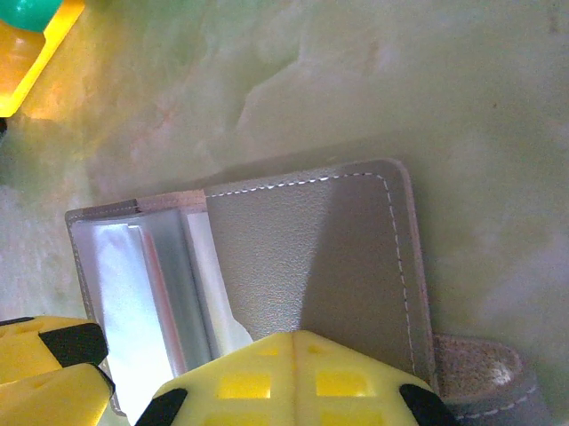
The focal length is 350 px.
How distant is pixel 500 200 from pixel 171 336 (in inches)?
3.99

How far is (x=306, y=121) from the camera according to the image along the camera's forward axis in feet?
0.283

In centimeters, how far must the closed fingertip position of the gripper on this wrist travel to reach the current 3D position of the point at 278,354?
1.7

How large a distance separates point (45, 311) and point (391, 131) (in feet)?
0.822

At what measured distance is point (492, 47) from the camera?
0.061 m

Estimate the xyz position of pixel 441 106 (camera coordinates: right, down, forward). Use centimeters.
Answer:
(3.0, -2.1, 6.8)

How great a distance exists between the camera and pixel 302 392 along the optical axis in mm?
62

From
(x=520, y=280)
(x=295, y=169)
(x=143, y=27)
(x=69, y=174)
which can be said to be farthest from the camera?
(x=69, y=174)

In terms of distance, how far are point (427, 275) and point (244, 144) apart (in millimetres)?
60

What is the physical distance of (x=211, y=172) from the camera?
11.0 centimetres

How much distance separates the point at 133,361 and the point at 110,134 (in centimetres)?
9.1

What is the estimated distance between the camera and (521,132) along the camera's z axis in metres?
0.061

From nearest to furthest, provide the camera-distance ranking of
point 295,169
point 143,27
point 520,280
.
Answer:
point 520,280 < point 295,169 < point 143,27

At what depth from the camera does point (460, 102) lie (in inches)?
2.59

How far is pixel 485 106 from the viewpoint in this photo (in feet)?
0.208

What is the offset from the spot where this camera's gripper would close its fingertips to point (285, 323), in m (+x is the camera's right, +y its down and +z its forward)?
(-0.002, -0.006, 0.001)

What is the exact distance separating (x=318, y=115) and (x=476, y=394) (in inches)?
2.80

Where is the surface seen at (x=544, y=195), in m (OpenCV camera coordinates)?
(0.046, -0.003, 0.061)

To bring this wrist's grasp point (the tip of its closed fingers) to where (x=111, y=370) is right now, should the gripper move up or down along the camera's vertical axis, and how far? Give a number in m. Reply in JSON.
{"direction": "down", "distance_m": 0.033}

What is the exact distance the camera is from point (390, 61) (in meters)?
0.072

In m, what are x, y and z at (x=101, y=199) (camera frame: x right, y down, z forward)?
(-0.083, -0.006, 0.154)

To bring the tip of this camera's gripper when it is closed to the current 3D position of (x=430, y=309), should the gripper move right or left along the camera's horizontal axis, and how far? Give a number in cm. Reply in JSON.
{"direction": "right", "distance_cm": 3.0}

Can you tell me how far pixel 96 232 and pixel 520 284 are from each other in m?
0.130

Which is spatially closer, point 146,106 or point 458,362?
point 458,362

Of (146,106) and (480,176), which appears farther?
(146,106)

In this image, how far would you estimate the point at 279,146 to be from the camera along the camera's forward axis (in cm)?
9.2

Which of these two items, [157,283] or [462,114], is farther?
[157,283]
